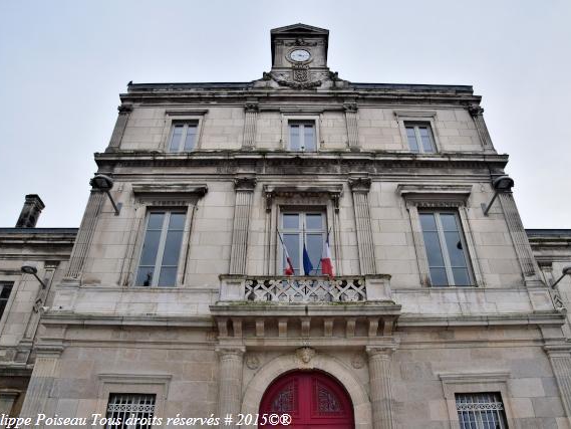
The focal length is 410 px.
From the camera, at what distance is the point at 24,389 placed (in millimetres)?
12996

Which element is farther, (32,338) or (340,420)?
(32,338)

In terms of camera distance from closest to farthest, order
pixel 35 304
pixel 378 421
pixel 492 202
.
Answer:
pixel 378 421 → pixel 492 202 → pixel 35 304

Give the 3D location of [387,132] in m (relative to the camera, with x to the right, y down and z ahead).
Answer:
(3.62, -2.91, 14.28)

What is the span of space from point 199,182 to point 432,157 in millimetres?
7575

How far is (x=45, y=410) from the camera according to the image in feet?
30.8

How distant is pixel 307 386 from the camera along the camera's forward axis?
32.0 feet

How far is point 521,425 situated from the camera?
9111 millimetres

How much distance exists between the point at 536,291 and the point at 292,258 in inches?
262

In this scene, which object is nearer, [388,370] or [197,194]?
[388,370]

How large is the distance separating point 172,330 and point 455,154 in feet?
33.4

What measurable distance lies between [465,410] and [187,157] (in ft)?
34.7

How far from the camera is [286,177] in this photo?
13.0 meters

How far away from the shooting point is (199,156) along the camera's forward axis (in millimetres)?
13312

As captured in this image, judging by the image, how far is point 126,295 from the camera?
10.9 metres

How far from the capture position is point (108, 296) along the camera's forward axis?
427 inches

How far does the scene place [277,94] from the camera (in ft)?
49.3

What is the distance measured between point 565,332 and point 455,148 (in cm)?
718

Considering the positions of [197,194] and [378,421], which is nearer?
[378,421]

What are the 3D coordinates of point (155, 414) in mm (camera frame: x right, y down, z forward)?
(-2985, 4571, 9387)

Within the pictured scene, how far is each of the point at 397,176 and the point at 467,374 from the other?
6.08 m

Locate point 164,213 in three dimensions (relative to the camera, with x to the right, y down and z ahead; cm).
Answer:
(-376, -3, 1269)

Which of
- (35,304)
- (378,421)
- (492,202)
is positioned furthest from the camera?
(35,304)
